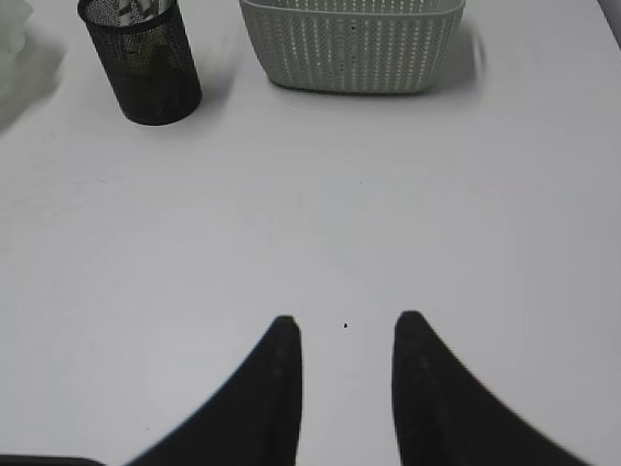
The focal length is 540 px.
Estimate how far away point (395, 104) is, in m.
0.513
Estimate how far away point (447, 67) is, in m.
0.545
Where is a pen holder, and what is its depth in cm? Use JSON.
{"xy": [141, 61], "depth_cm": 44.8}
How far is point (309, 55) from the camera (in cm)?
48.2
